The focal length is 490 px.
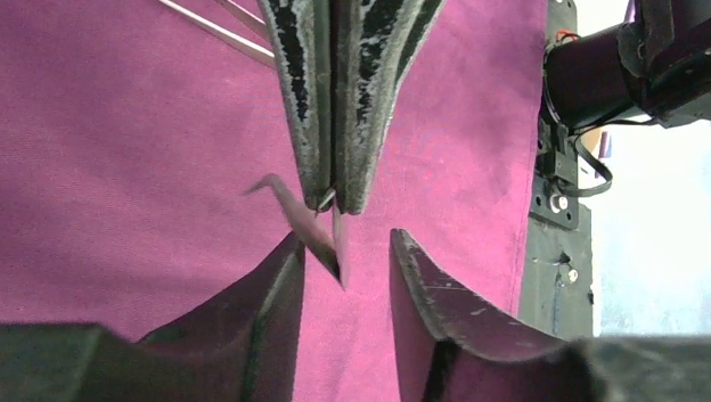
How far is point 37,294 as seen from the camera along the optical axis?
0.478 ft

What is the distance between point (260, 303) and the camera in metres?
0.089

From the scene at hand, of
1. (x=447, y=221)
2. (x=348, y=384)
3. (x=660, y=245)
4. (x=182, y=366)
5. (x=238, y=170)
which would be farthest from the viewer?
(x=660, y=245)

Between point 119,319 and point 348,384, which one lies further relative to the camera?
point 348,384

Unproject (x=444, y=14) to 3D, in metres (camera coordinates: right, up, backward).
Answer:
(0.055, 0.115, -0.299)

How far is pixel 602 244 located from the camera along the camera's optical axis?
1.306 ft

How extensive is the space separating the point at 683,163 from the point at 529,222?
35.2 cm

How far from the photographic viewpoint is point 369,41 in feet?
0.230

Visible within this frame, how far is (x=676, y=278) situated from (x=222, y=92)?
1.621 ft

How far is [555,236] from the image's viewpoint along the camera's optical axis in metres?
0.348

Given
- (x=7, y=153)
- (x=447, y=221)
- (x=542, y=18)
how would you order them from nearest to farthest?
(x=7, y=153) < (x=447, y=221) < (x=542, y=18)

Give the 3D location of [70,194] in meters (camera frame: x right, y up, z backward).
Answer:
(-0.091, 0.002, -0.154)

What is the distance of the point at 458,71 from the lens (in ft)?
0.988

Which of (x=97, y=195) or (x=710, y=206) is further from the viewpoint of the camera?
(x=710, y=206)

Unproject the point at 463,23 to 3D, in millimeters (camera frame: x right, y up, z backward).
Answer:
(69, 114, -310)

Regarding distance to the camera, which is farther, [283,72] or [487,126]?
[487,126]

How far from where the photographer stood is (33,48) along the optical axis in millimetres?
151

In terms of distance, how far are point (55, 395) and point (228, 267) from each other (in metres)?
0.160

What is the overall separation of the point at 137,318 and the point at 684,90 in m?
0.297

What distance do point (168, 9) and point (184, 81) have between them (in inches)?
1.10

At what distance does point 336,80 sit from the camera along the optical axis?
77 mm

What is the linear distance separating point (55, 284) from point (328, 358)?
0.364 feet

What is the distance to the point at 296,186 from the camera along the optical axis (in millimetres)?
212
